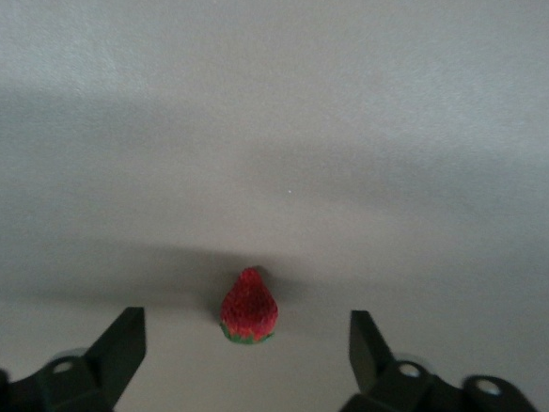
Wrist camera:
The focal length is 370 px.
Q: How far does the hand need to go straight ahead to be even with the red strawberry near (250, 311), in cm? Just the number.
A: 2.1
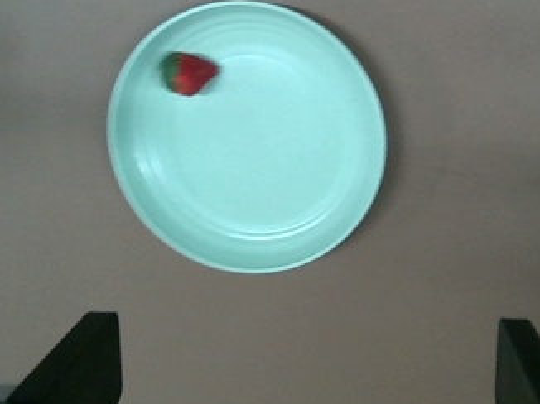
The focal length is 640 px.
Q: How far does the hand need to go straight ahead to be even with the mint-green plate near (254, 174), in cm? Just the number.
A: 31.5
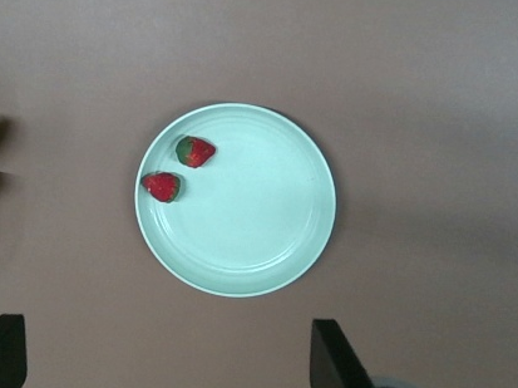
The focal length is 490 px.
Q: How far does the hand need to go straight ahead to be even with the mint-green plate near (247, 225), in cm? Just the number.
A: 33.8
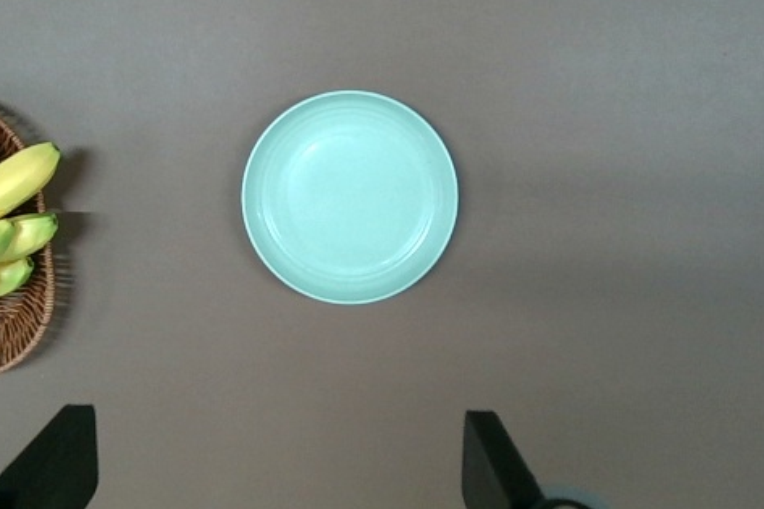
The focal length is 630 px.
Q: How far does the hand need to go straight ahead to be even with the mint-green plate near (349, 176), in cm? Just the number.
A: 43.6
